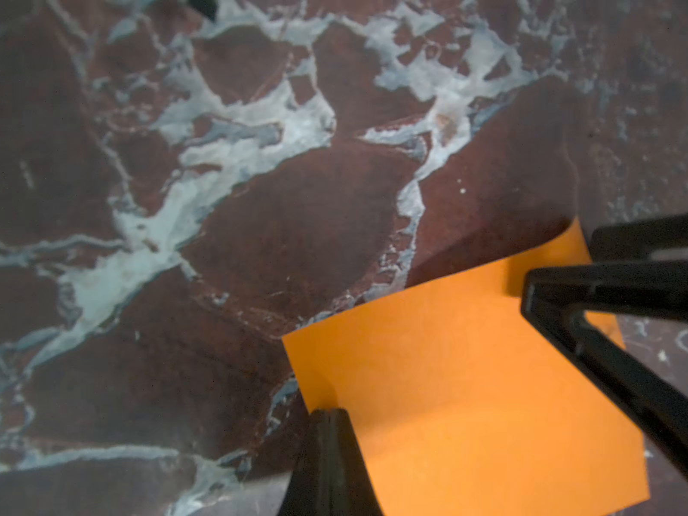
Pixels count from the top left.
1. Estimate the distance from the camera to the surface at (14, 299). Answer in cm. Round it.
Roughly 8 centimetres.
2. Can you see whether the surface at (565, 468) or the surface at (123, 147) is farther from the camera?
The surface at (565, 468) is further away.
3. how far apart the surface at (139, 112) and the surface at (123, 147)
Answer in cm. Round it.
1 centimetre
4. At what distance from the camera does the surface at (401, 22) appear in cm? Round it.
Estimated at 9 centimetres.
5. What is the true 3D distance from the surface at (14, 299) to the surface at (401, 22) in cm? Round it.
Around 14 centimetres.
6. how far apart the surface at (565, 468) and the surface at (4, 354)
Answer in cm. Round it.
My estimate is 19 centimetres.
